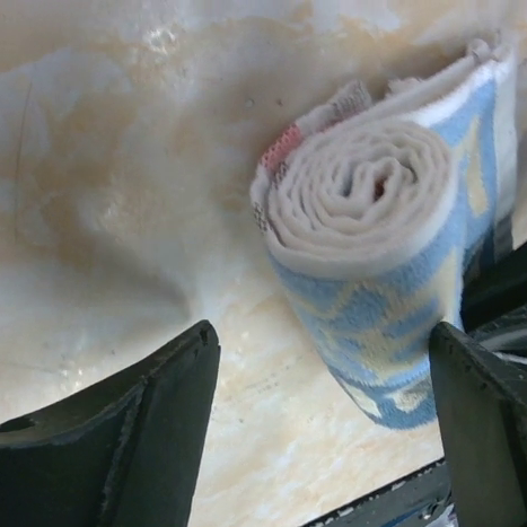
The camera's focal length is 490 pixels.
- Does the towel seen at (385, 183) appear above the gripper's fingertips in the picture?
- yes
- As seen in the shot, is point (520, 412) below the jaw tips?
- yes
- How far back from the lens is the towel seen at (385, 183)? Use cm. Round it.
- approx. 13 cm
